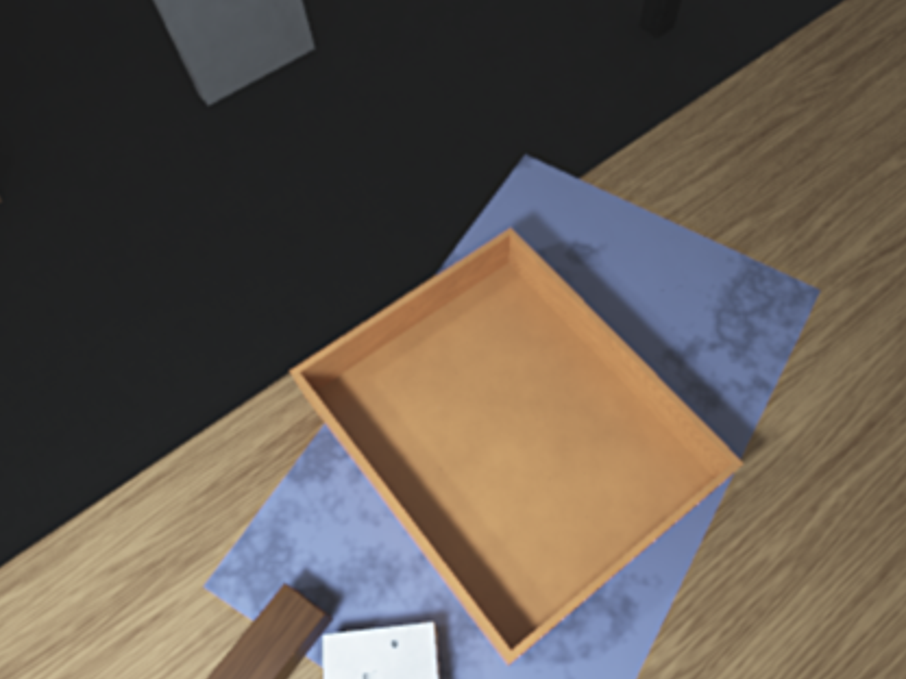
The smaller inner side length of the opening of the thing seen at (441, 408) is 230 millimetres.
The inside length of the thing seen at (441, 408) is 285 millimetres.
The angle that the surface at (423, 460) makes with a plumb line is 90°.
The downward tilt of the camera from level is 61°.
